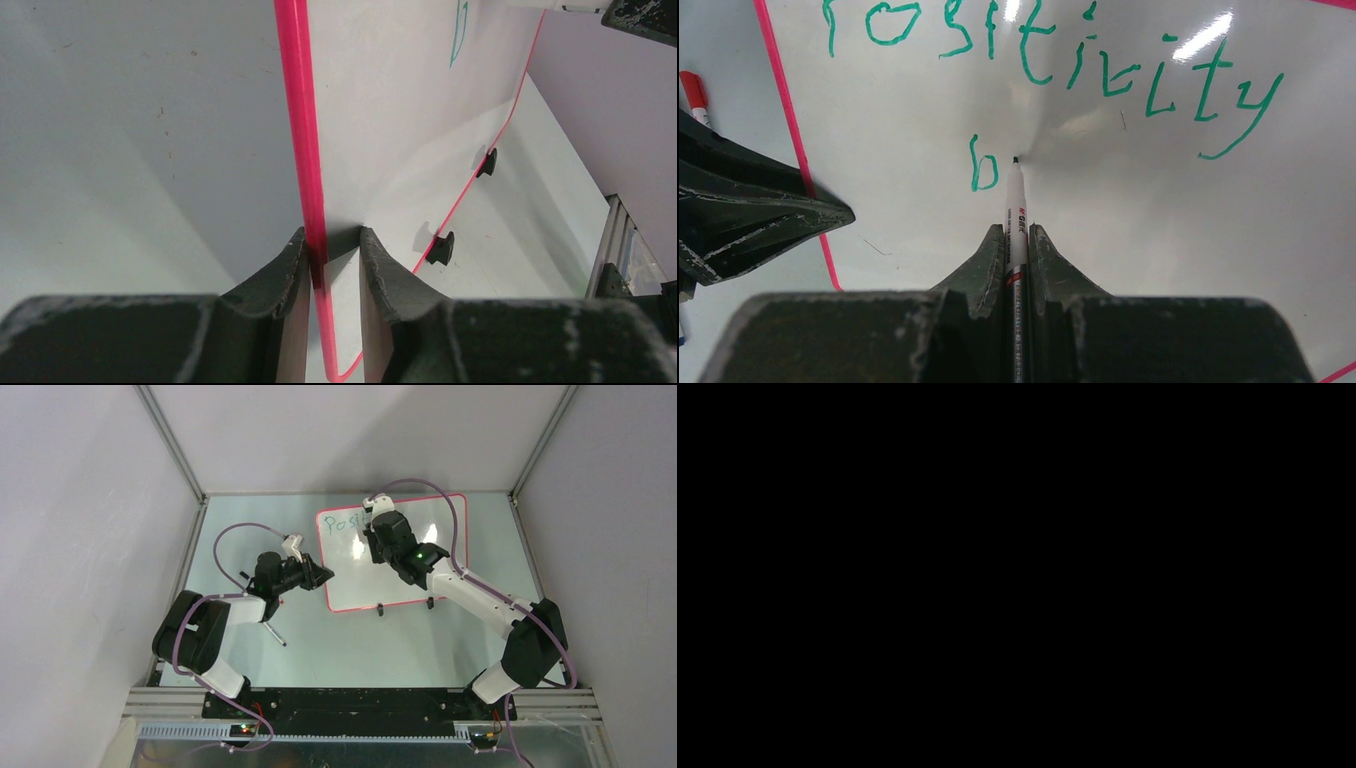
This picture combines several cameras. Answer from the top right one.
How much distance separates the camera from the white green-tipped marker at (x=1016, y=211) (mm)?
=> 142
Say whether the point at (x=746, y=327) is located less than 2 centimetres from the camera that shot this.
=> nope
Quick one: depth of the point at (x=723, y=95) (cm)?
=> 35.4
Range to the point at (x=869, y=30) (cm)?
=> 16.0
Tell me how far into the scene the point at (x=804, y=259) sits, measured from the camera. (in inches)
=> 13.1
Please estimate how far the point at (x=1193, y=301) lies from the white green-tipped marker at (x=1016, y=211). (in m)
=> 0.109
